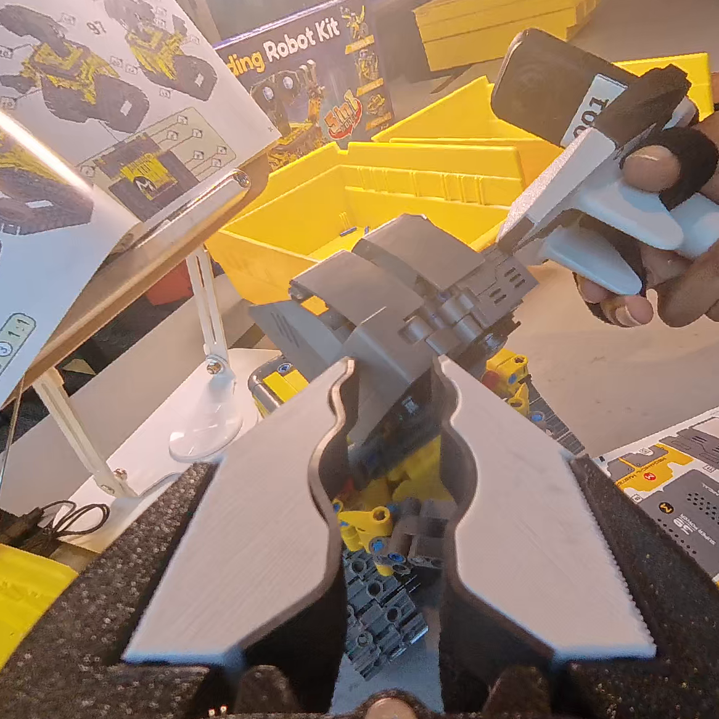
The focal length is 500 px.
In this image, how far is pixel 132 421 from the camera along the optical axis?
1.561 ft

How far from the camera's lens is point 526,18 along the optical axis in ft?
2.977

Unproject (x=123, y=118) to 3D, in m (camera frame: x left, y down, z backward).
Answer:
(0.136, -0.138, -0.327)

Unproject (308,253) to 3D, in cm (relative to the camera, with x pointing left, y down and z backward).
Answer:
(6.1, -12.8, -66.0)

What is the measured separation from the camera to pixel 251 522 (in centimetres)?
8.2

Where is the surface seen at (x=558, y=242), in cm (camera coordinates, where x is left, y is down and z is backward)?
(-8.9, -5.0, -21.8)

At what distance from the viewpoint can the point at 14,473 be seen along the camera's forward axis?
468 millimetres

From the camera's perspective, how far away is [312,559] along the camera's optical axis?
74mm

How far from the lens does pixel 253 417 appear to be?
0.413 metres

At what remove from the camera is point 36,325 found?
0.719ft

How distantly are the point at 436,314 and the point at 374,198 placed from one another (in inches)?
19.63

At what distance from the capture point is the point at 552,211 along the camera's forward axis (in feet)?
0.624

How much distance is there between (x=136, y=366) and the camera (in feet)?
1.839
